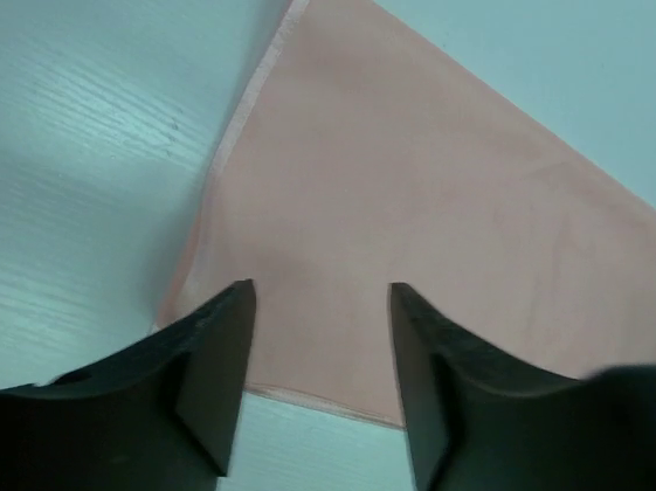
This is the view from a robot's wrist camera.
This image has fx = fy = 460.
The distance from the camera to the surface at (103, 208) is 9 in.
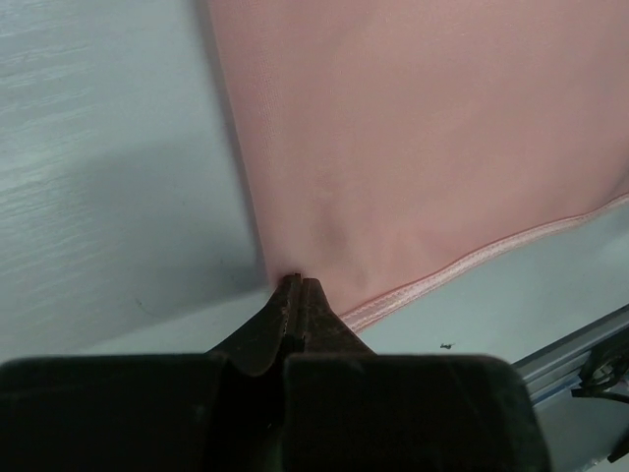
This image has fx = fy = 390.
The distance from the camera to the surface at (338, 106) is 5 in.
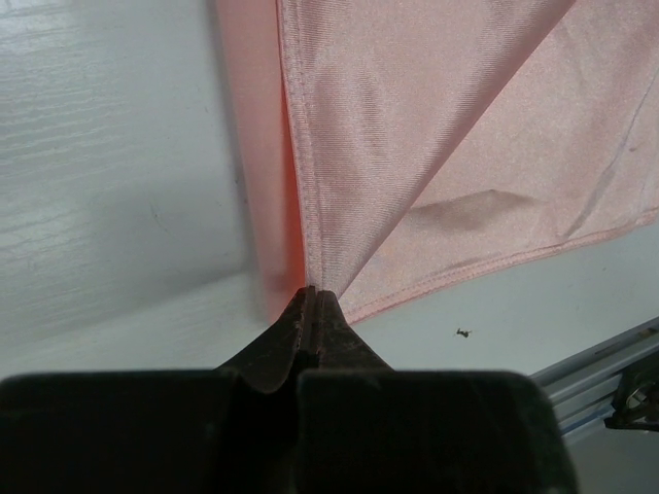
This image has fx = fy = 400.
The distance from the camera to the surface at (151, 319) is 6 in.
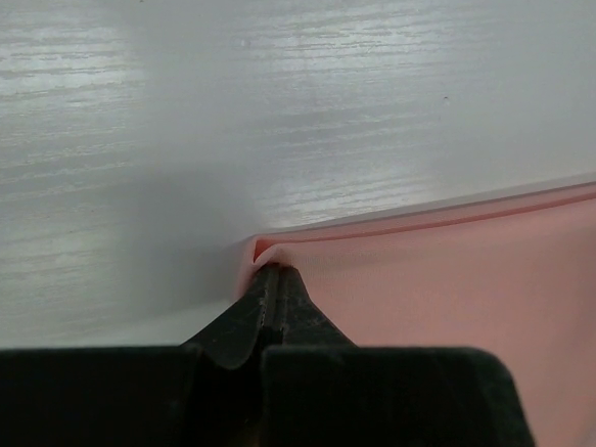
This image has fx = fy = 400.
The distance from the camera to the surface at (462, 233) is 7 in.
